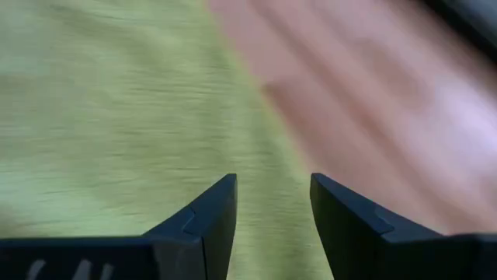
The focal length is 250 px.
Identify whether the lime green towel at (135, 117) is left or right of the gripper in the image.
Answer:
To reach the lime green towel, the hand has to go left.
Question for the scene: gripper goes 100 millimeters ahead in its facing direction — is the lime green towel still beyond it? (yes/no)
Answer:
No
